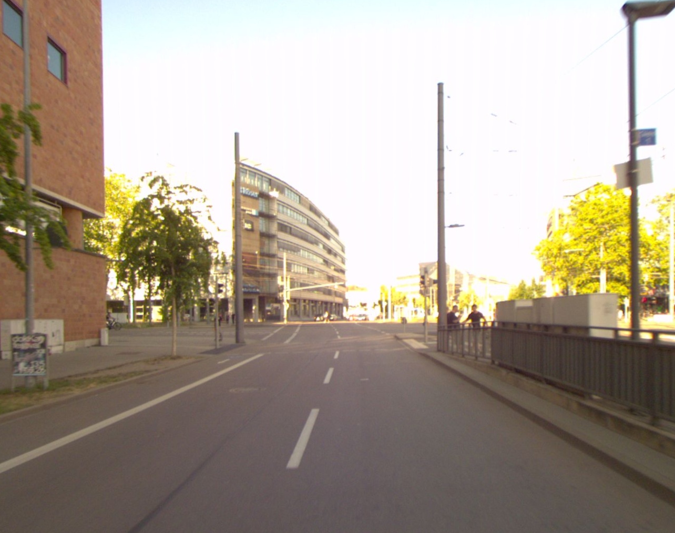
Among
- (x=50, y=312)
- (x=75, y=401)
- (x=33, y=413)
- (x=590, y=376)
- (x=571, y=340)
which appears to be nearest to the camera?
(x=590, y=376)

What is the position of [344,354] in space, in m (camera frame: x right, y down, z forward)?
(0.33, 3.50, 18.50)

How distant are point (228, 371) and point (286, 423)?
7.85 m

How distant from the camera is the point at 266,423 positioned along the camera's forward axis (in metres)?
7.26

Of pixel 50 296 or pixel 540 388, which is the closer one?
pixel 540 388

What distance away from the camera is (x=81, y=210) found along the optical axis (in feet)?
74.6

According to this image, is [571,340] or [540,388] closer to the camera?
[571,340]

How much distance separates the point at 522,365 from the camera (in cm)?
823

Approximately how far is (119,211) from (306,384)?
2129 inches

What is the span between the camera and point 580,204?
249 ft

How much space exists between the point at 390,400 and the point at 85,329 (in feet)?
60.9

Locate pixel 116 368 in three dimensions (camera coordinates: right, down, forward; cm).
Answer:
(-704, 334, 1530)

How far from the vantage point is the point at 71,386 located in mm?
11861

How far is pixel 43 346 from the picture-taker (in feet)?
33.5

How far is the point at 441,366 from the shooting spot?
12.8 metres

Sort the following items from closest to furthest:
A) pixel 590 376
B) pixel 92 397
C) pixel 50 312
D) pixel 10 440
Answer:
pixel 590 376 → pixel 10 440 → pixel 92 397 → pixel 50 312

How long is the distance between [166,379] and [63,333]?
949 centimetres

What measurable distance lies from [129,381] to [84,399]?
104 inches

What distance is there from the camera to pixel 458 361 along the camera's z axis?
42.5 feet

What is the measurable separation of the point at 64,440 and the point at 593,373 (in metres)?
7.29

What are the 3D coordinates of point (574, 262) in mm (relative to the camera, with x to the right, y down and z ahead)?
(37150, -450, 73931)

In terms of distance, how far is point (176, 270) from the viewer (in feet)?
59.6

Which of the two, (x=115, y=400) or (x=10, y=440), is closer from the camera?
(x=10, y=440)
